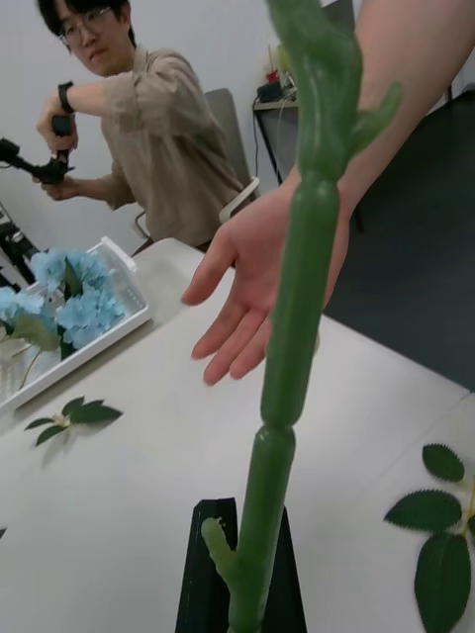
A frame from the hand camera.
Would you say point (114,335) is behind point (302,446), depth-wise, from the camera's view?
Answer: yes
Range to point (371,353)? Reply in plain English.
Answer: Maybe 48.2 centimetres.
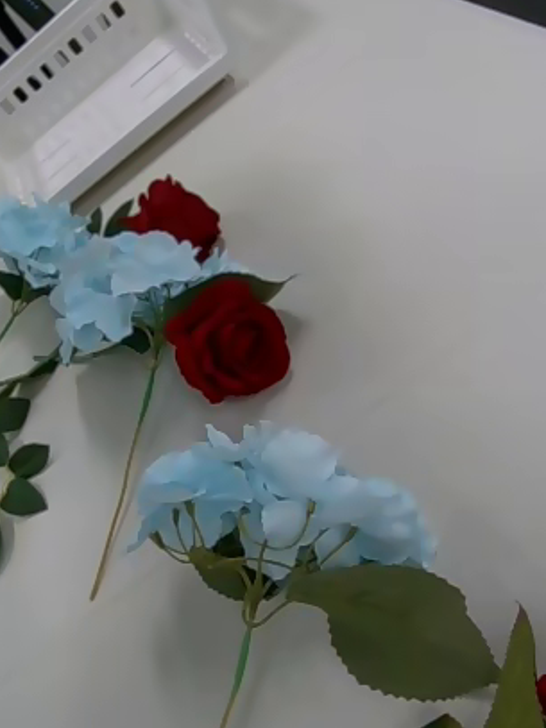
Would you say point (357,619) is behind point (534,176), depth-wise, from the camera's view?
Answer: no
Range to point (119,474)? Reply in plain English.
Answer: Maybe 54.7 centimetres.
